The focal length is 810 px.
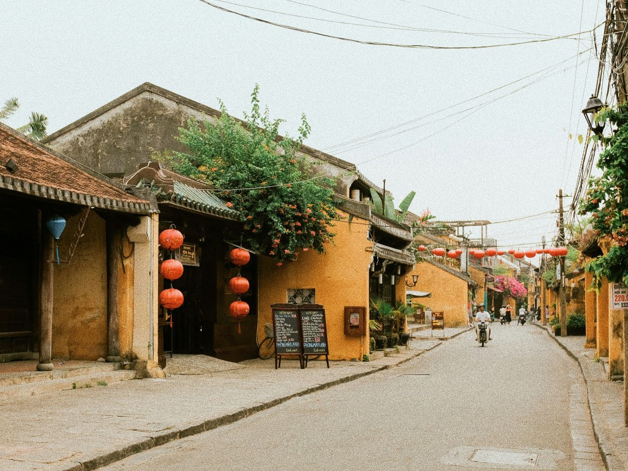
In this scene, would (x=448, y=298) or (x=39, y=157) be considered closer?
(x=39, y=157)

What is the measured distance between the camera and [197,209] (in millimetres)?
16844

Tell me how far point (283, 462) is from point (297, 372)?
1014 centimetres

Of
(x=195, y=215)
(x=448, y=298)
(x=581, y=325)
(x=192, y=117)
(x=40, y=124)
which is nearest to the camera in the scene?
(x=195, y=215)

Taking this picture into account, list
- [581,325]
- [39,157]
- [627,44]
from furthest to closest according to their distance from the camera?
1. [581,325]
2. [39,157]
3. [627,44]

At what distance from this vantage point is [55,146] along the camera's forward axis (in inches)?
1030

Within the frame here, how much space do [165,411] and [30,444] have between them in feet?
9.57

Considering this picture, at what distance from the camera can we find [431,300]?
57558mm

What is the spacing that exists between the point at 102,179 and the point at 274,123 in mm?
7059

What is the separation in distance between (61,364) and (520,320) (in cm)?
5686

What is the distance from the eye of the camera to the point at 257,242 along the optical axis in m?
20.2

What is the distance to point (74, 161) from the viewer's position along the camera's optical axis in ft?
50.4

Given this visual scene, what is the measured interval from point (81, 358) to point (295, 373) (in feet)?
15.9

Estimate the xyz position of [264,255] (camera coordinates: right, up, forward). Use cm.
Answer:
(-125, -52, 2064)

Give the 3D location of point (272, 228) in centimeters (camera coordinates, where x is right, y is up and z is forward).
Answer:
(-103, 17, 1987)

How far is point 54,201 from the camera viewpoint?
512 inches

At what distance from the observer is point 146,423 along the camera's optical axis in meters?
10.1

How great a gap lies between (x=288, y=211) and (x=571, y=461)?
39.0 feet

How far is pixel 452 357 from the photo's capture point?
25.9 metres

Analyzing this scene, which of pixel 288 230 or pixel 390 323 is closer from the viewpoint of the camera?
pixel 288 230

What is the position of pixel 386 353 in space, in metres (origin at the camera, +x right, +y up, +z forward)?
(2.21, -3.64, 25.44)

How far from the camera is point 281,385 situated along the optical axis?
15275 millimetres

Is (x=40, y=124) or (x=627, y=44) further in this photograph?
(x=40, y=124)
